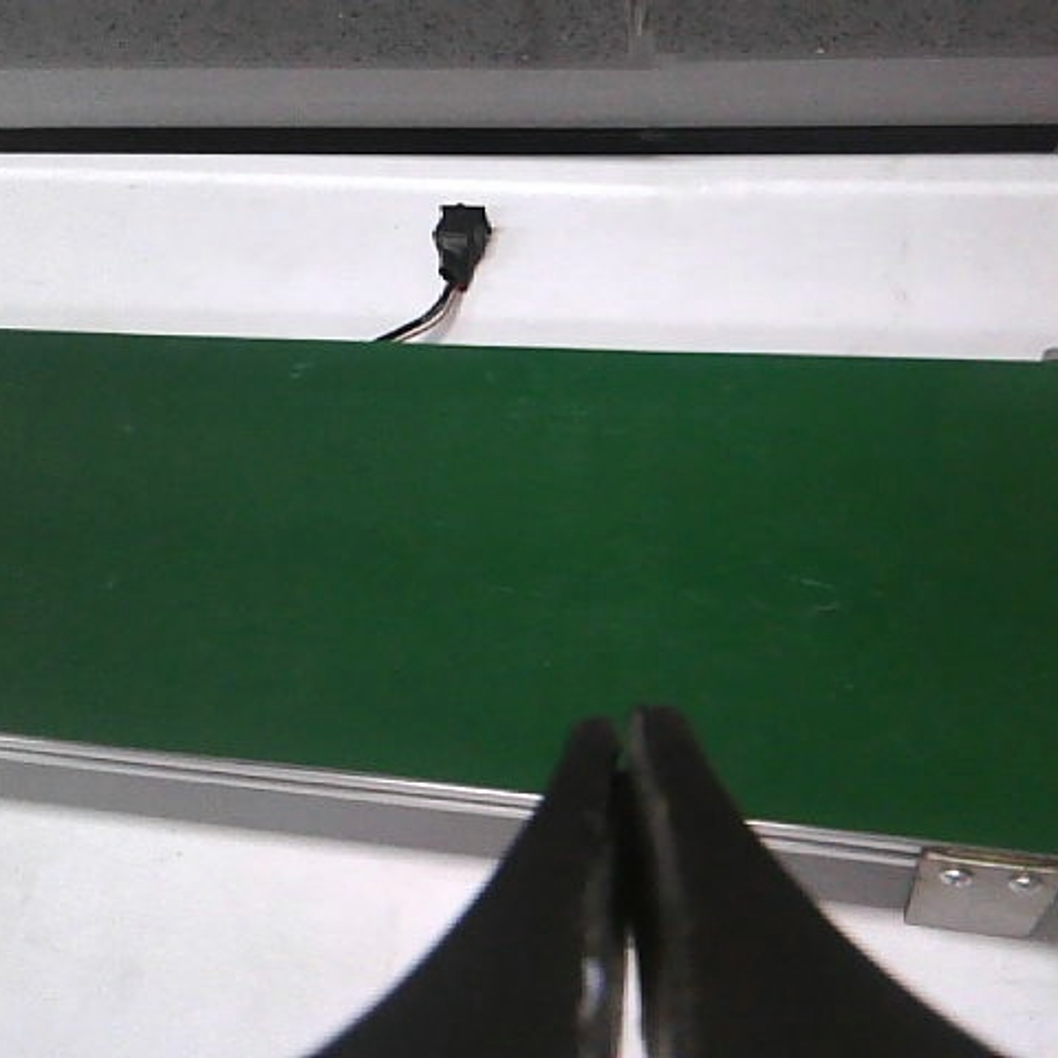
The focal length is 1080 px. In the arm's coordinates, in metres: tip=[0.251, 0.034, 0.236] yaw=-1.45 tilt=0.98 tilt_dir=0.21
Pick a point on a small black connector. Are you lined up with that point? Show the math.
Small black connector: pixel (463, 230)
Going straight down, the gripper lands at: (741, 1048)
Error right in the image ≈ -0.099 m
Error up in the image ≈ 0.333 m
Image right, in the arm's axes = (cos(yaw), sin(yaw)) = (cos(-1.45), sin(-1.45)) = (0.121, -0.993)
Image up, in the arm's axes = (-sin(yaw), cos(yaw)) = (0.993, 0.121)
Move = error right × image right + error up × image up = -0.099 × (0.121, -0.993) + 0.333 × (0.993, 0.121) = (0.319, 0.139) m
New position = tip + move = (0.251, 0.034) + (0.319, 0.139) = (0.570, 0.173) m
Length of the move = √(0.319² + 0.139²) = 0.348 m
Lined up (within 0.02 m)? 0.348 ≥ 0.02, so no
